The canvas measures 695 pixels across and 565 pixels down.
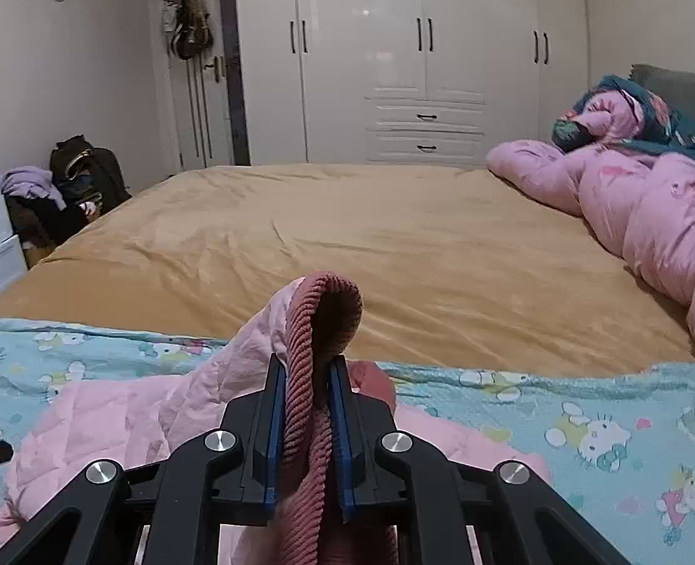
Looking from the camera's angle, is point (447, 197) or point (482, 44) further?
point (482, 44)

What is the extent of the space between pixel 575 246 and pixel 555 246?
0.070 meters

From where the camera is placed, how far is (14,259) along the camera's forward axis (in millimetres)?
1188

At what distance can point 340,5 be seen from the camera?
193.7cm

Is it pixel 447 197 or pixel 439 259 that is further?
pixel 447 197

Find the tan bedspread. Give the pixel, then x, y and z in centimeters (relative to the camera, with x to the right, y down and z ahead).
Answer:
(373, 235), at (6.2, -11.1, 90.7)

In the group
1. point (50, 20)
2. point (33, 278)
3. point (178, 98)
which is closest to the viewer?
point (33, 278)

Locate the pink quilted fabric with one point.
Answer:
[109, 423]

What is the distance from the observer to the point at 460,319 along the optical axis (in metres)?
0.604

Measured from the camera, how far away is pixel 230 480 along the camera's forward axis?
0.219 ft

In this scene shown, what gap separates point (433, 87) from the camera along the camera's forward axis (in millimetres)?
2172

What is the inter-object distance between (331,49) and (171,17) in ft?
4.607

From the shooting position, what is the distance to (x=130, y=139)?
8.165 feet

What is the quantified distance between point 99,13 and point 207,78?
101.1 centimetres

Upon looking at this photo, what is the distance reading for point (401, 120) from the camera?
7.542ft

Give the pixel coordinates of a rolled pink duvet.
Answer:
[656,209]

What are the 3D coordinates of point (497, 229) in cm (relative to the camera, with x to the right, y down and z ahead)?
(39.7, -13.5, 95.8)

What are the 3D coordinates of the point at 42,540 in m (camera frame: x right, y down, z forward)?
(-0.053, 0.049, 0.041)

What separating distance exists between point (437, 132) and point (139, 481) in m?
2.545

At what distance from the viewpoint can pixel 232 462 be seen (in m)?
0.070
